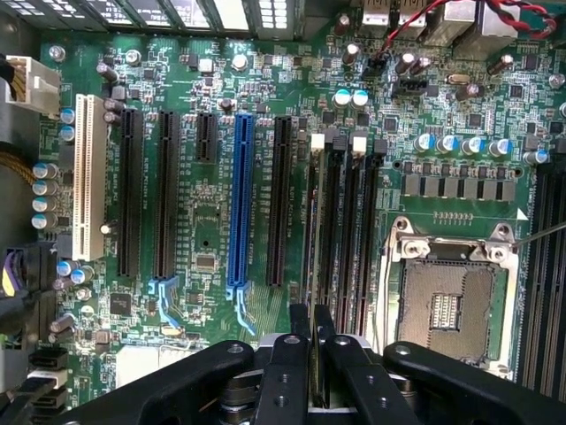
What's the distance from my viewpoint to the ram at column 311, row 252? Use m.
About 0.192 meters.
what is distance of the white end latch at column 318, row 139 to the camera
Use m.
About 0.172 meters.
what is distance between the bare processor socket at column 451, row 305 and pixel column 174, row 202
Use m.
About 0.163 meters.
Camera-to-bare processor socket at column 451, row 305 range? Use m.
About 0.192 meters.
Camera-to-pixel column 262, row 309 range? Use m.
About 0.196 meters.
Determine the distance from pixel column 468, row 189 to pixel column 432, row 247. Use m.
About 0.036 meters.
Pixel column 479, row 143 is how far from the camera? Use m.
About 0.181 meters.
